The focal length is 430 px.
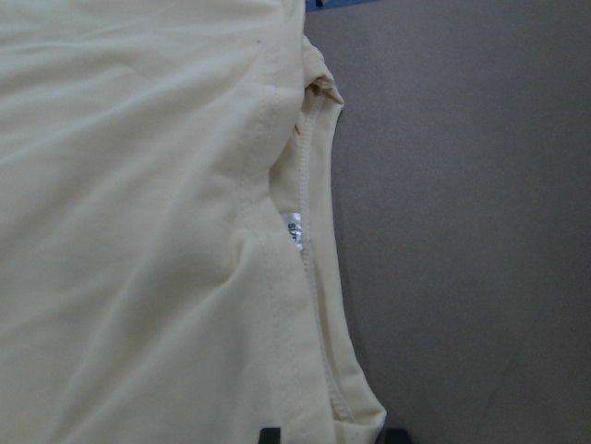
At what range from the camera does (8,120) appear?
23.1 cm

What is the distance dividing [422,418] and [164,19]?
249 mm

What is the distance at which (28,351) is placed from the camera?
0.175 m

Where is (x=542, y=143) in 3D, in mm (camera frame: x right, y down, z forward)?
(122, -38, 212)

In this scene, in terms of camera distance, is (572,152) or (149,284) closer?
(149,284)

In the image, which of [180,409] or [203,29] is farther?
[203,29]

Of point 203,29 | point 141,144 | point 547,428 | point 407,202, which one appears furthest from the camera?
point 203,29

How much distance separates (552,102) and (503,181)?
58 mm

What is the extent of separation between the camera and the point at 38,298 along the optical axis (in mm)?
186

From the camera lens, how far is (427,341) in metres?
0.176

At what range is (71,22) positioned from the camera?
0.834 ft

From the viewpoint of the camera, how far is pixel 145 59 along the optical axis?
244 mm

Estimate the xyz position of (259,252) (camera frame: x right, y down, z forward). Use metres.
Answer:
(-0.016, 0.014, 0.185)

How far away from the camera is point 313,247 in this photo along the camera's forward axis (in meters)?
0.196

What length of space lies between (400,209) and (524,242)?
0.184ft

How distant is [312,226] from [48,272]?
12.1cm

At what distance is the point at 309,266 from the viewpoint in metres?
0.192

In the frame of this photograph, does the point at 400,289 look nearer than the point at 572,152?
Yes

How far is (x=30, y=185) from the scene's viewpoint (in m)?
0.212

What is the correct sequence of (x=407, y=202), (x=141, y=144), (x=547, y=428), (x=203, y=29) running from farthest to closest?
(x=203, y=29)
(x=141, y=144)
(x=407, y=202)
(x=547, y=428)

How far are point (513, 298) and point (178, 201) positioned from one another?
15.0 centimetres

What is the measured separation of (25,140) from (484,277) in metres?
0.238

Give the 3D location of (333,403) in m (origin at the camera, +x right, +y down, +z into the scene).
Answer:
(0.014, 0.071, 0.166)
